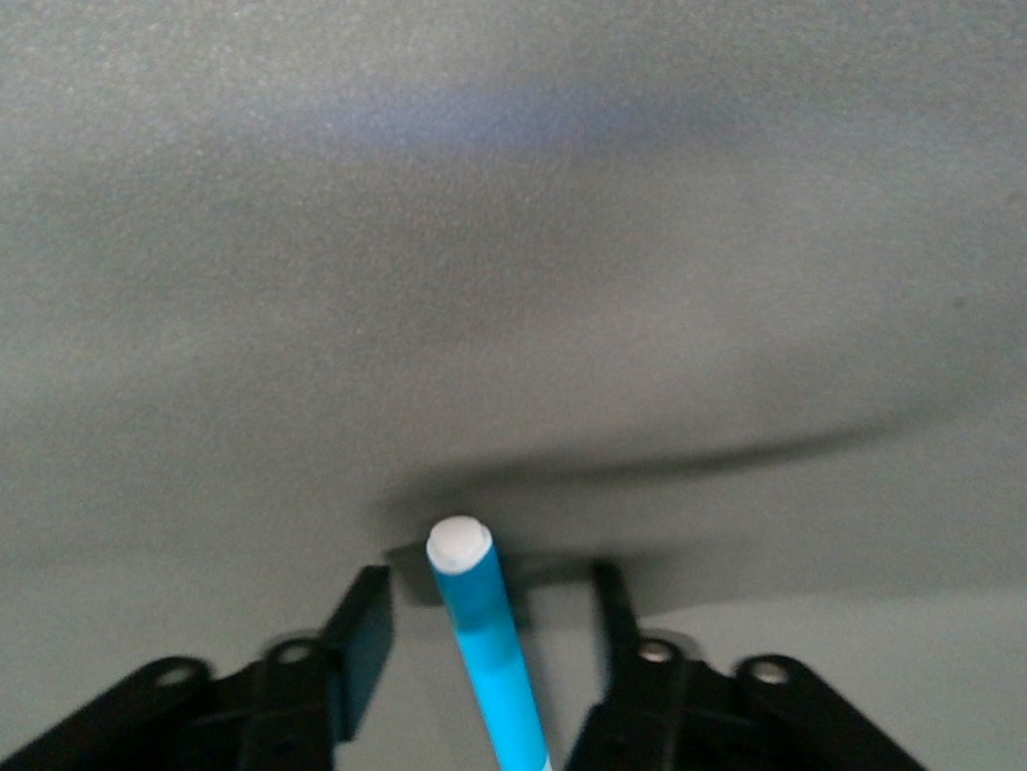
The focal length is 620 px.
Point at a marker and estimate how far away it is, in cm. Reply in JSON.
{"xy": [488, 643], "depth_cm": 14.3}
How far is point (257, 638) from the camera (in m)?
0.173
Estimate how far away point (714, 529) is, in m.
0.141
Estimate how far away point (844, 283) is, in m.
0.109
